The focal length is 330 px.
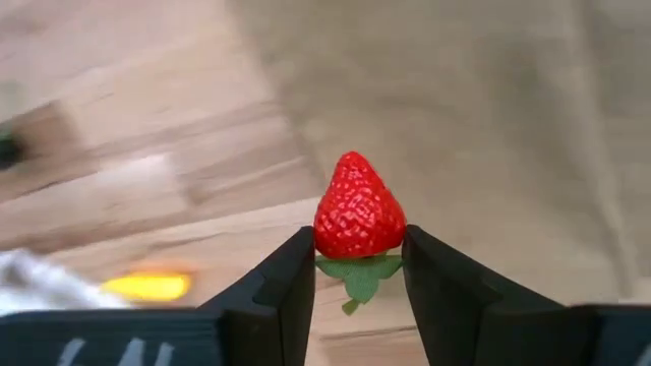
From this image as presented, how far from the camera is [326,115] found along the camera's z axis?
151 millimetres

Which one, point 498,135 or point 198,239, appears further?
point 198,239

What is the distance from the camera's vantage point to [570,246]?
0.154 meters

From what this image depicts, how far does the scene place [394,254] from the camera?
0.108m

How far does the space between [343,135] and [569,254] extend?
0.122 meters

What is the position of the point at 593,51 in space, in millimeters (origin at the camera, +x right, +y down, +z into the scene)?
(93, -47, 116)

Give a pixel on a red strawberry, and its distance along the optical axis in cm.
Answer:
(358, 212), 9.9 cm

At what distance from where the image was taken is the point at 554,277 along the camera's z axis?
0.532 feet

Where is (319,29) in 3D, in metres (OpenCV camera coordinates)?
(-0.005, -0.063, 0.134)

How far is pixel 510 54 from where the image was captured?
0.122m

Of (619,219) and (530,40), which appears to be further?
(619,219)

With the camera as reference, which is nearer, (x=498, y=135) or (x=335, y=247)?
(x=335, y=247)

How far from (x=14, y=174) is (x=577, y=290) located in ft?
1.099

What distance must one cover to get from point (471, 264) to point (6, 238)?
12.49 inches

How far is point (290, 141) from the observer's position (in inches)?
6.37

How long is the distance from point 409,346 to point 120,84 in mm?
219

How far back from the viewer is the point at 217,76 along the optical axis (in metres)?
0.156

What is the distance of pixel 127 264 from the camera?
223mm
